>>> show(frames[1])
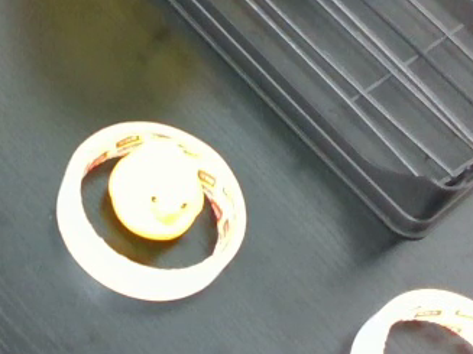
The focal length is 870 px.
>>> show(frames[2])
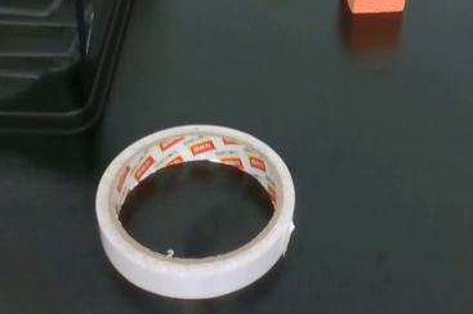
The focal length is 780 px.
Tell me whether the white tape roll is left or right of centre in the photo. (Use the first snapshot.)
left
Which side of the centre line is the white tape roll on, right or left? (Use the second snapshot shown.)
left
